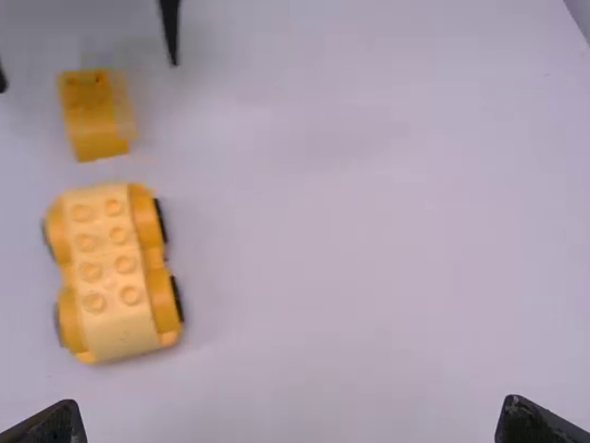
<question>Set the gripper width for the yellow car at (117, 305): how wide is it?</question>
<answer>5 cm.</answer>
